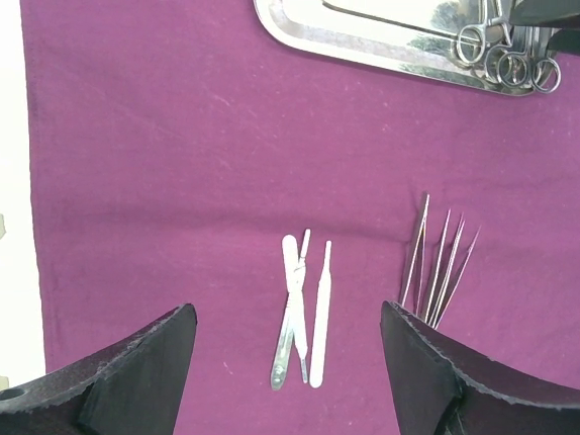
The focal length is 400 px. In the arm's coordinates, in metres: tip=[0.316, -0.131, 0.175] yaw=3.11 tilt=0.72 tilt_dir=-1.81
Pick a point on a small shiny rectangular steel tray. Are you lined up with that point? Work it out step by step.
Small shiny rectangular steel tray: pixel (390, 32)
Where the gripper would land, going straight down: (260, 245)
Error right in the picture ≈ 0.100 m
Error up in the picture ≈ 0.162 m
Picture right, in the arm's axes = (cos(yaw), sin(yaw)) = (cos(3.11), sin(3.11)) = (-1.000, 0.032)
Picture up, in the arm's axes = (-sin(yaw), cos(yaw)) = (-0.032, -1.000)
Move = error right * picture right + error up * picture up = 0.100 * (-1.000, 0.032) + 0.162 * (-0.032, -1.000) = (-0.105, -0.159) m
Goal = tip + move = (0.316, -0.131) + (-0.105, -0.159) = (0.211, -0.290) m
Distance to move = sqrt((-0.105)^2 + (-0.159)^2) = 0.191 m
Lined up (within 0.02 m)? 0.191 >= 0.02, so no
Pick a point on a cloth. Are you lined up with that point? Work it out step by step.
Cloth: pixel (195, 141)
Where the gripper would land, going straight down: (260, 245)
Error right in the picture ≈ -0.046 m
Error up in the picture ≈ 0.078 m
Picture right, in the arm's axes = (cos(yaw), sin(yaw)) = (cos(3.11), sin(3.11)) = (-1.000, 0.032)
Picture up, in the arm's axes = (-sin(yaw), cos(yaw)) = (-0.032, -1.000)
Move = error right * picture right + error up * picture up = -0.046 * (-1.000, 0.032) + 0.078 * (-0.032, -1.000) = (0.044, -0.079) m
Goal = tip + move = (0.316, -0.131) + (0.044, -0.079) = (0.360, -0.210) m
Distance to move = sqrt(0.044^2 + (-0.079)^2) = 0.090 m
Lined up (within 0.02 m)? 0.090 >= 0.02, so no
